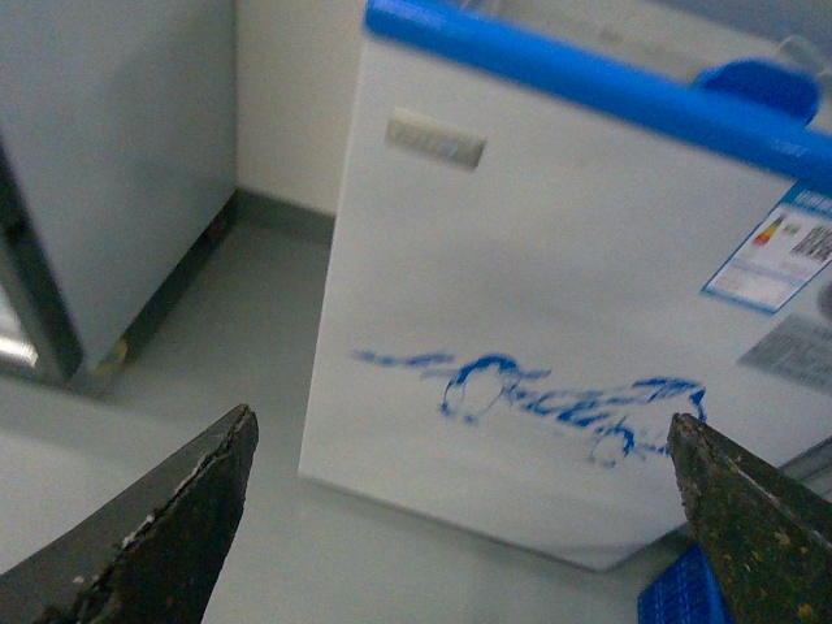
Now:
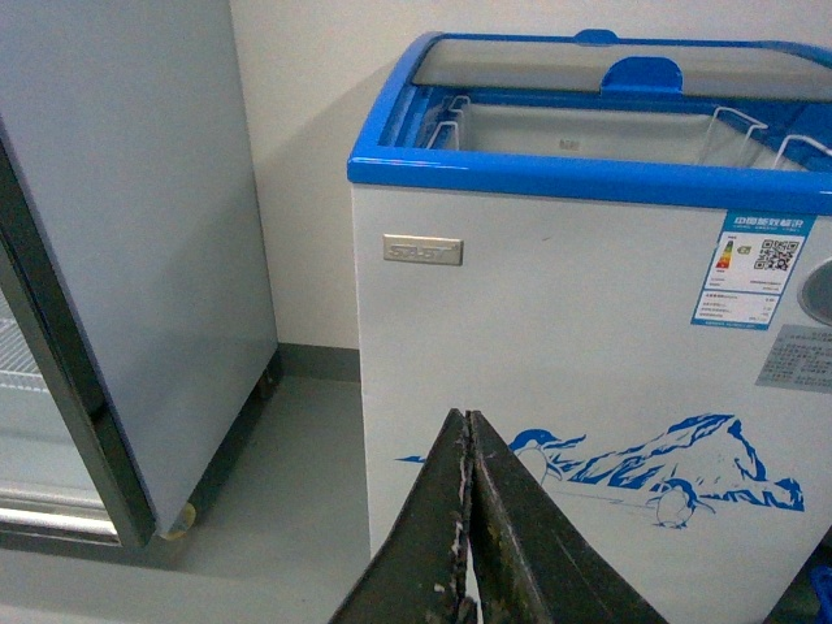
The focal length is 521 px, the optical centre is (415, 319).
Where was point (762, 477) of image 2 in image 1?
hidden
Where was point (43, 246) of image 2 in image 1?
out of view
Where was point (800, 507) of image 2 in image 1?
hidden
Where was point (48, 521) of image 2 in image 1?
out of view
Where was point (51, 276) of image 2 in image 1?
out of view
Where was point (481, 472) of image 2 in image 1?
on the gripper
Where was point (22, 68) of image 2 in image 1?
out of view
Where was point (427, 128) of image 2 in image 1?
hidden
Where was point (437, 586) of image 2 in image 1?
on the gripper
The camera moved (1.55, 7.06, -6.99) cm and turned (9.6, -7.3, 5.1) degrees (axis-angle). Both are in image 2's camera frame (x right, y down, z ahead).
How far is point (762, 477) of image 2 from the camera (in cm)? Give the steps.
In image 1: hidden, so can't triangulate
Estimated depth ~ 52.5 cm
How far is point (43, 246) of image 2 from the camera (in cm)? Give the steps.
In image 1: out of view, so can't triangulate
Estimated depth ~ 54.5 cm
